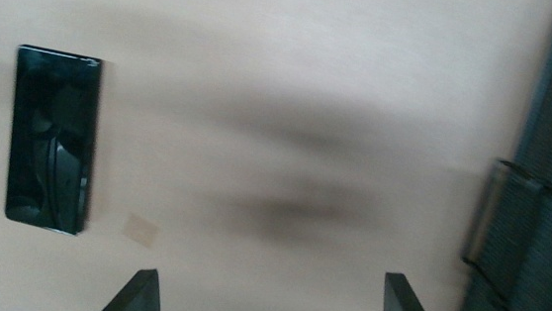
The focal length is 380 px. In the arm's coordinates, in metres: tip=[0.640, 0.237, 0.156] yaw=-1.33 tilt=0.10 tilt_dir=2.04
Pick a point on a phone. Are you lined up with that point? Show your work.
Phone: pixel (56, 90)
Going straight down, the gripper lands at: (304, 185)
Offset right in the picture ≈ -0.210 m
Offset up in the picture ≈ 0.083 m
Picture right, in the arm's axes = (cos(yaw), sin(yaw)) = (cos(-1.33), sin(-1.33)) = (0.238, -0.971)
Picture up, in the arm's axes = (-sin(yaw), cos(yaw)) = (0.971, 0.238)
Move = offset right · picture right + offset up · picture up = -0.210 · (0.238, -0.971) + 0.083 · (0.971, 0.238) = (0.031, 0.224) m
Target = tip + move = (0.640, 0.237) + (0.031, 0.224) = (0.671, 0.461) m
Distance to move = √(0.031² + 0.224²) = 0.226 m
Lined up (within 0.02 m)? 0.226 ≥ 0.02, so no
